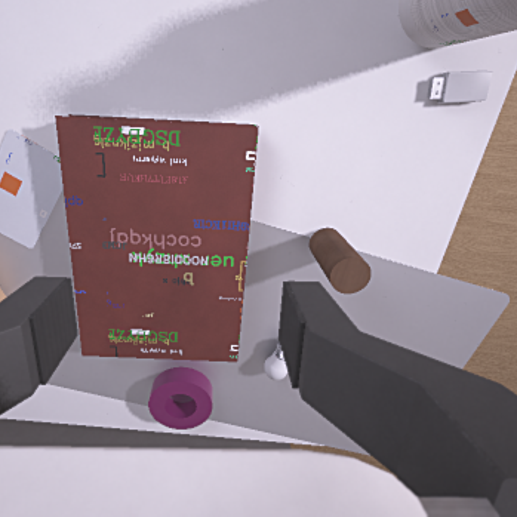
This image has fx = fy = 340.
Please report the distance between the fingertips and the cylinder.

approx 0.168 m

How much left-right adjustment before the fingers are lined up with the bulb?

0.067 m to the right, approximately.

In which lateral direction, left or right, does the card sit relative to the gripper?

It's left for the card.

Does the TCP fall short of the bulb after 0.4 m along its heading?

No.

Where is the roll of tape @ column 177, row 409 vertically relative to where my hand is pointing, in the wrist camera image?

Jog 0.230 m down.

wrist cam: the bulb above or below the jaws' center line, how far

About 0.165 m down.

